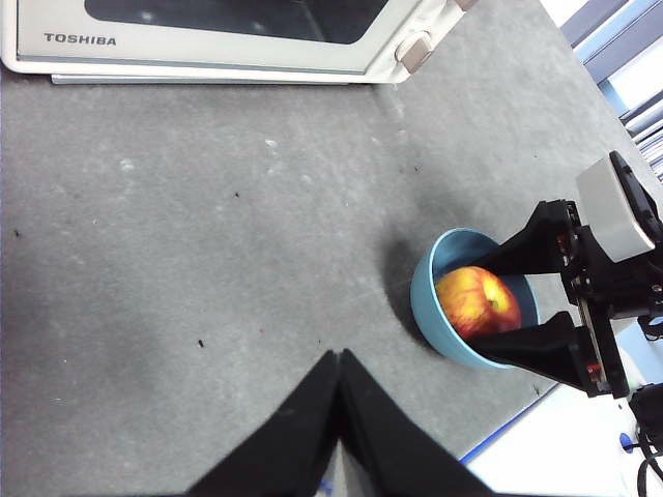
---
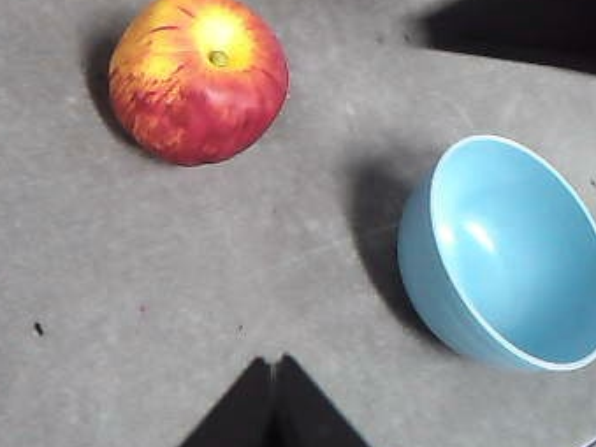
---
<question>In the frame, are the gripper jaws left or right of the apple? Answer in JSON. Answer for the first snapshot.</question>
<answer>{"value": "left"}</answer>
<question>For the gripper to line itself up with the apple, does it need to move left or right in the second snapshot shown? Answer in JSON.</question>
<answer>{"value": "left"}</answer>
